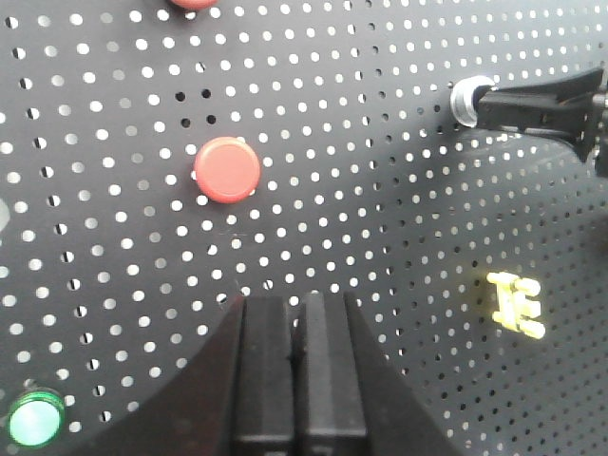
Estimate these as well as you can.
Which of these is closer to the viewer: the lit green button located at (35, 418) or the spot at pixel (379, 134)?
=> the lit green button located at (35, 418)
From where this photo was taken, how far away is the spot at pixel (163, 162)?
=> about 28.2 centimeters
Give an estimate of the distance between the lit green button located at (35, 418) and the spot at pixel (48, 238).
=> about 9.3 centimeters
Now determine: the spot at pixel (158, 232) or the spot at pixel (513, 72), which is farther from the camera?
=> the spot at pixel (513, 72)
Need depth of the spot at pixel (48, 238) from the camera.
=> about 26.0 centimeters
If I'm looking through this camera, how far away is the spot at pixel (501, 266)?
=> about 39.6 centimeters
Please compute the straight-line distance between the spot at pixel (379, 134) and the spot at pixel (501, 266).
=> about 16.1 centimeters
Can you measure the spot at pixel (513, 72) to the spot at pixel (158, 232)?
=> about 31.0 centimeters
